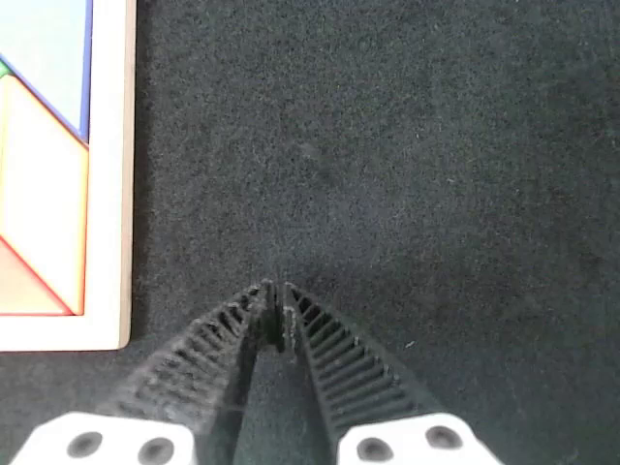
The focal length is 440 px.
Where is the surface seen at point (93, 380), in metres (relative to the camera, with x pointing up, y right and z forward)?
(-0.054, -0.073, 0.153)

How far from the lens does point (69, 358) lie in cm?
15.3

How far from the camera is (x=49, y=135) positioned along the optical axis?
0.151m

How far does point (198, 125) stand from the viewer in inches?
6.22

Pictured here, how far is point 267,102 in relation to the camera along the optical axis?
0.158 metres

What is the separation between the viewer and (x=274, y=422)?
145 millimetres

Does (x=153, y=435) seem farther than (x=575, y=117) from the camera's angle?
No

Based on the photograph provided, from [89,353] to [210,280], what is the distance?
0.159 ft

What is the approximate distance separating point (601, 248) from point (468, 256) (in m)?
0.047

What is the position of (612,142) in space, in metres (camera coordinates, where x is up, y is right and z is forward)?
(0.029, 0.111, 0.158)

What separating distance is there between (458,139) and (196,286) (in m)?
0.107

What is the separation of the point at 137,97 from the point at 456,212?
12.1 centimetres

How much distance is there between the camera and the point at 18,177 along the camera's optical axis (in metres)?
0.151

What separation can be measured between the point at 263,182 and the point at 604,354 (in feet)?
0.441

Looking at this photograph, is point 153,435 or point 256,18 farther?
point 256,18

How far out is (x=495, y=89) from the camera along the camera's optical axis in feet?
0.521

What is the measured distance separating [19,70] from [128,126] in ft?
0.136

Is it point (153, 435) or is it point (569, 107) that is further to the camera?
point (569, 107)

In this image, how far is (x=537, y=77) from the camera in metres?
0.159

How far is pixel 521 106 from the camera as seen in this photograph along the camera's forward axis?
6.24 inches

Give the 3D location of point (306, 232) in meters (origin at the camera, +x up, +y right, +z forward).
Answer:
(-0.003, 0.001, 0.156)
